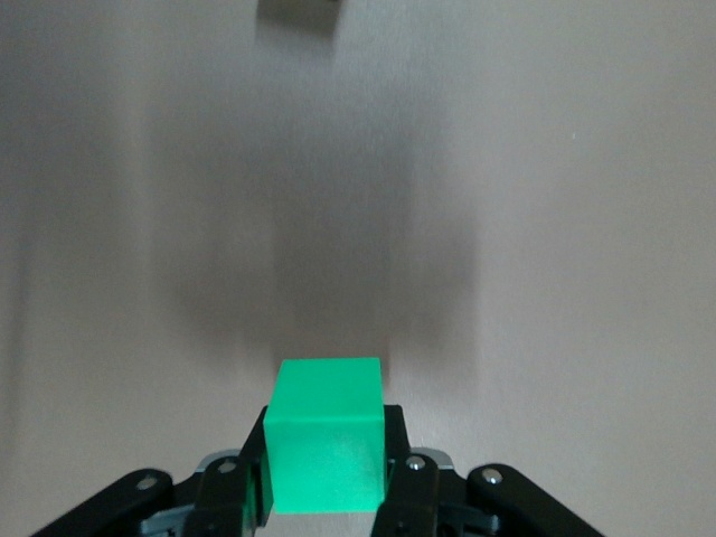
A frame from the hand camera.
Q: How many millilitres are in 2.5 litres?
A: 2500 ml
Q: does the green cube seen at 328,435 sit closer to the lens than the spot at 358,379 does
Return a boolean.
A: true
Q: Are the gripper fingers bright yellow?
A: No, they're black.
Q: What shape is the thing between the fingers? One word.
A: Cube
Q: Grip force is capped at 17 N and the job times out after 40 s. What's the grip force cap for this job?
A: 17 N
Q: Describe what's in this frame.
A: A black two-fingered gripper has a green block between its fingers, in front of a plain grey surface with soft shadows.
